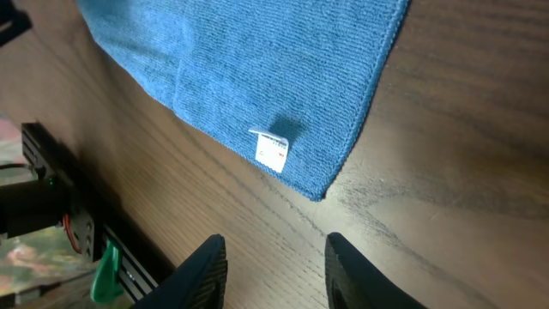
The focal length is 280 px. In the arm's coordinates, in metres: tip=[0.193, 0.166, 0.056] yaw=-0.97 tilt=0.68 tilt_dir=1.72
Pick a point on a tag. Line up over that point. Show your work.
Tag: pixel (271, 151)
Going straight down, the gripper lands at: (349, 201)
Gap right in the picture ≈ -0.050 m
Gap up in the picture ≈ 0.024 m
Picture right, in the arm's axes = (cos(yaw), sin(yaw)) = (cos(-0.97), sin(-0.97)) = (0.565, -0.825)
Picture up, in the arm's axes = (-sin(yaw), cos(yaw)) = (0.825, 0.565)
Move = gap right × picture right + gap up × picture up = -0.050 × (0.565, -0.825) + 0.024 × (0.825, 0.565) = (-0.008, 0.055) m
Goal = tip + move = (0.193, 0.166) + (-0.008, 0.055) = (0.185, 0.221) m
Length of the move = √((-0.008)² + 0.055²) = 0.056 m
Lined up already (within 0.02 m)? 0.056 ≥ 0.02, so no
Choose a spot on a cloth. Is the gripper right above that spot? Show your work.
Cloth: pixel (268, 64)
Going straight down, the gripper lands at: (349, 201)
Gap right in the picture ≈ -0.052 m
Gap up in the picture ≈ 0.076 m
Picture right, in the arm's axes = (cos(yaw), sin(yaw)) = (cos(-0.97), sin(-0.97)) = (0.565, -0.825)
Picture up, in the arm's axes = (-sin(yaw), cos(yaw)) = (0.825, 0.565)
Move = gap right × picture right + gap up × picture up = -0.052 × (0.565, -0.825) + 0.076 × (0.825, 0.565) = (0.033, 0.086) m
Goal = tip + move = (0.193, 0.166) + (0.033, 0.086) = (0.226, 0.252) m
Length of the move = √(0.033² + 0.086²) = 0.092 m
Lined up (within 0.02 m)? 0.092 ≥ 0.02, so no
